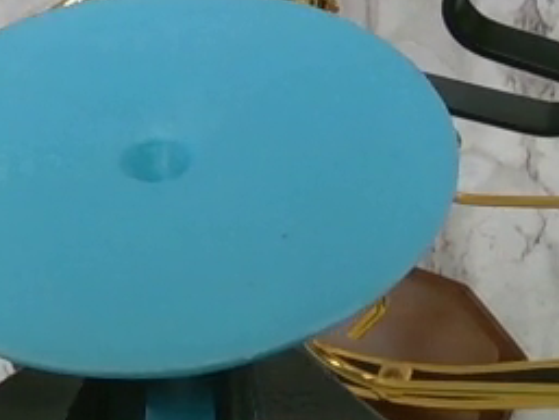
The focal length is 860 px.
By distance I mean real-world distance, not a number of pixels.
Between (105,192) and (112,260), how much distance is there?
0.037ft

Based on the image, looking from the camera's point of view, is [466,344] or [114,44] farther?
[466,344]

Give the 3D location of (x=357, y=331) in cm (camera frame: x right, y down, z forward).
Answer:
(3.4, 5.3, 38.1)

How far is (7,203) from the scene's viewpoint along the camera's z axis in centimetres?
10.1

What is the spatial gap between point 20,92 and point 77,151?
0.015 metres

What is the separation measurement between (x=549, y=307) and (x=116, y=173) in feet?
1.068

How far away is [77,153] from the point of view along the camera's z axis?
4.25 inches

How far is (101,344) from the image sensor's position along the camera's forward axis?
0.287 feet

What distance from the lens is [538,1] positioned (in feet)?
1.661

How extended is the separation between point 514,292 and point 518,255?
20mm

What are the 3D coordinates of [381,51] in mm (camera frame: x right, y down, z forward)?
(15, -23, 123)

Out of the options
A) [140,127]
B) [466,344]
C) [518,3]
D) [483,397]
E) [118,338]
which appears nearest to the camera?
[118,338]

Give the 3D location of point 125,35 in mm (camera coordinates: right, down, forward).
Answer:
(-23, -26, 127)

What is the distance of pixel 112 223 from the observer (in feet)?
0.327

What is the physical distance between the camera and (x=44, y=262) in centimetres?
9.5

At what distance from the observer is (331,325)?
3.55 inches

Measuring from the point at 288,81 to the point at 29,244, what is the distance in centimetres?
4.3

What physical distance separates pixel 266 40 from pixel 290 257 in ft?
0.140

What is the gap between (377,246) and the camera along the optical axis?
3.82 inches

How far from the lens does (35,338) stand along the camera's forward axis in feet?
0.286

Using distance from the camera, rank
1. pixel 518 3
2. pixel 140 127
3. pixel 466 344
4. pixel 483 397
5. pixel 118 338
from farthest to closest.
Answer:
pixel 518 3 → pixel 466 344 → pixel 483 397 → pixel 140 127 → pixel 118 338
